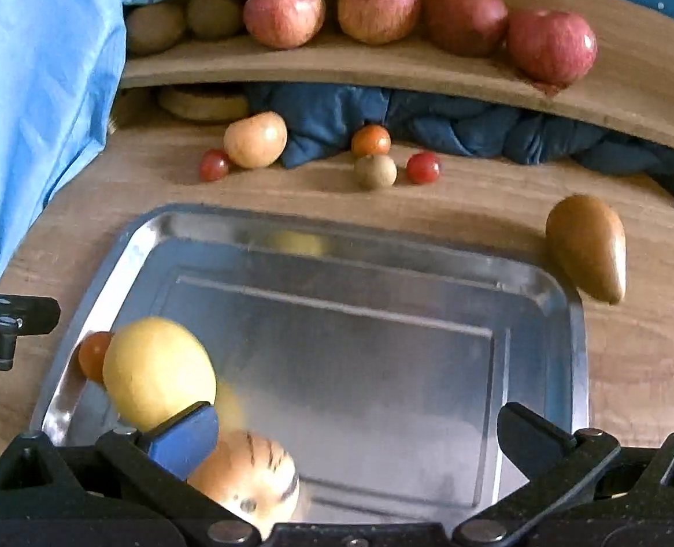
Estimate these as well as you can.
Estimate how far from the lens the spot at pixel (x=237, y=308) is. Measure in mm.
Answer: 253 millimeters
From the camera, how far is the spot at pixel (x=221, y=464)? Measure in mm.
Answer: 156 millimeters
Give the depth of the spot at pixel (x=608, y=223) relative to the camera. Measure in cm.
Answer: 22 centimeters
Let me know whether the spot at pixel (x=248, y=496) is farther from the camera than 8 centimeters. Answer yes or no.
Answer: Yes
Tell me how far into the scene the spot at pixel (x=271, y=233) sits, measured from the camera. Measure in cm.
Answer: 27 centimeters
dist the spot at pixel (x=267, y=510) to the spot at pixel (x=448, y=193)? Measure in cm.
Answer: 24 centimeters
